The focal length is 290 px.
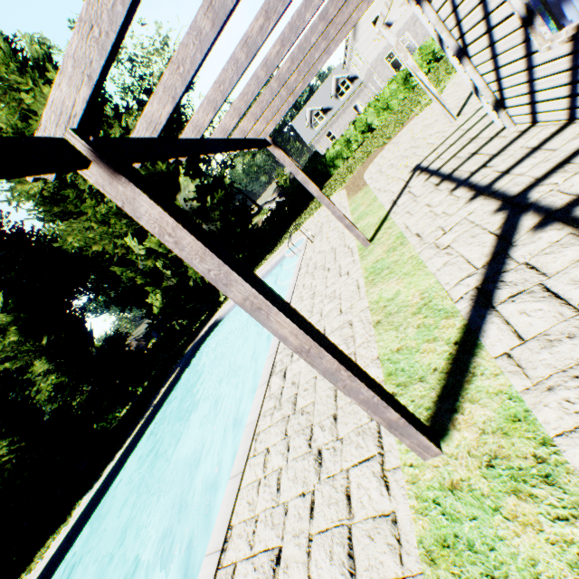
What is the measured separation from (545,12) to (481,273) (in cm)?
296

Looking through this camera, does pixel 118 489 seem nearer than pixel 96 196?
Yes

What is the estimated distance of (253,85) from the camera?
3303 mm

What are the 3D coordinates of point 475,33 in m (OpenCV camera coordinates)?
(2.57, -3.54, 4.00)

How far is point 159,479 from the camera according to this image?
1213 centimetres

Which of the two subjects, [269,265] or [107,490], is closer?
[107,490]

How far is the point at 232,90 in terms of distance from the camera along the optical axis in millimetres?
2686

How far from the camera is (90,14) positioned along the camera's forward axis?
1.24m

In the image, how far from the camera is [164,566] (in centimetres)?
871

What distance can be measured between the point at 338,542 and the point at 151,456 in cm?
1312

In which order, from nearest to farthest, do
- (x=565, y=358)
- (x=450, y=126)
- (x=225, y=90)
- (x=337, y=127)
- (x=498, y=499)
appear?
1. (x=498, y=499)
2. (x=565, y=358)
3. (x=225, y=90)
4. (x=450, y=126)
5. (x=337, y=127)

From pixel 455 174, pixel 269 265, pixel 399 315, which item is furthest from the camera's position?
pixel 269 265

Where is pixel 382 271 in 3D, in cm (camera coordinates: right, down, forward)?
(158, -30, 494)

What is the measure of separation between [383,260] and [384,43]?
35.1 m

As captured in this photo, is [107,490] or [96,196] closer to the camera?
[107,490]

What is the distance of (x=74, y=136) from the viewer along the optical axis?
144 centimetres

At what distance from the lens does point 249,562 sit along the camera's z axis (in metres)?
2.78

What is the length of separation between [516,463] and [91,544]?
1342cm

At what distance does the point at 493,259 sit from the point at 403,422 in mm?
2138

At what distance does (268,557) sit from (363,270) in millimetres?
4432

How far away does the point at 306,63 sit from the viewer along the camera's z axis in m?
4.43

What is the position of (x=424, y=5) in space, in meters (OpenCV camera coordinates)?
(2.01, -4.22, 4.31)

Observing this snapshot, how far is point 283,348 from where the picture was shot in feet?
19.6
